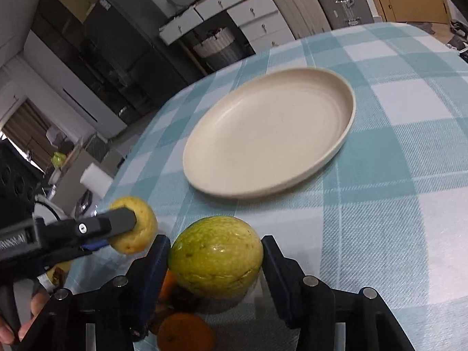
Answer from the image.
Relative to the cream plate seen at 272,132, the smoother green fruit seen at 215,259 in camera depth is closer.
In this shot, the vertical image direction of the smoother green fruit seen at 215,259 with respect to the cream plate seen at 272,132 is down.
